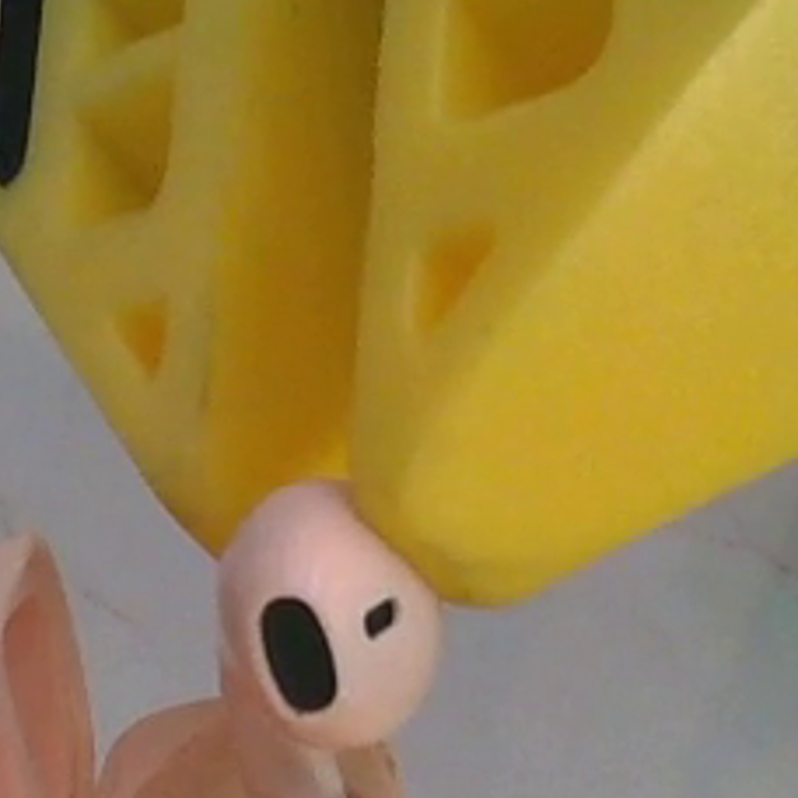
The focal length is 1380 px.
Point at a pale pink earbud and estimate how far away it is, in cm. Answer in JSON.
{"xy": [330, 631], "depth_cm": 7.4}
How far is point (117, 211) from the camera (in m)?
0.100
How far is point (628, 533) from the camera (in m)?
0.080
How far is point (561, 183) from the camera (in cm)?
6.9
